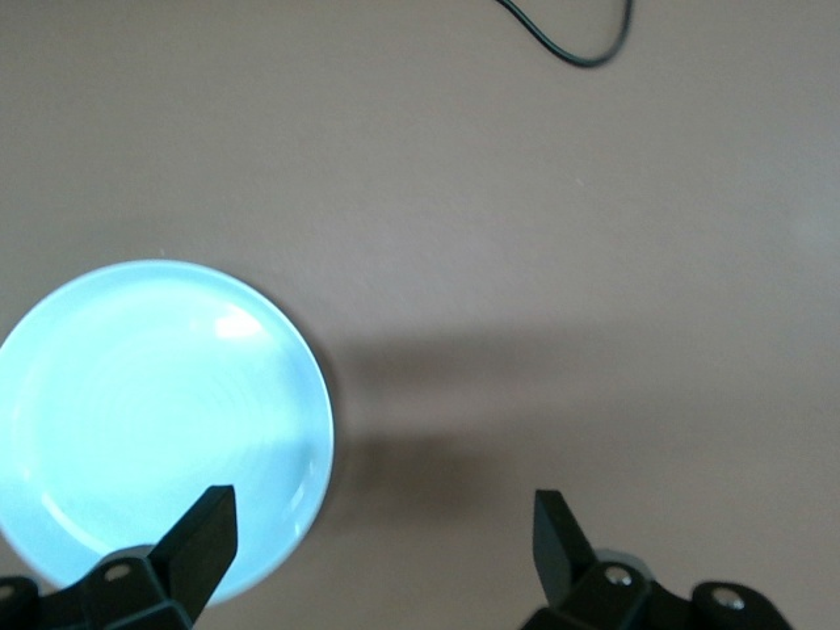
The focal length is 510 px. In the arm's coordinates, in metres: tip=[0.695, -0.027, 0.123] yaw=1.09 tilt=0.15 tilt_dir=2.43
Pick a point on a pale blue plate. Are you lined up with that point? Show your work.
Pale blue plate: pixel (159, 383)
Spot straight below the gripper: (394, 428)
Offset right in the picture ≈ -0.130 m
Offset up in the picture ≈ 0.029 m
Picture right, in the arm's axes = (cos(yaw), sin(yaw)) = (cos(1.09), sin(1.09)) = (0.462, 0.887)
Picture up, in the arm's axes = (-sin(yaw), cos(yaw)) = (-0.887, 0.462)
Move = offset right × picture right + offset up × picture up = -0.130 × (0.462, 0.887) + 0.029 × (-0.887, 0.462) = (-0.086, -0.102) m
New position = tip + move = (0.695, -0.027) + (-0.086, -0.102) = (0.609, -0.129) m
Length of the move = √((-0.086)² + (-0.102)²) = 0.133 m
Lined up (within 0.02 m)? 0.133 ≥ 0.02, so no
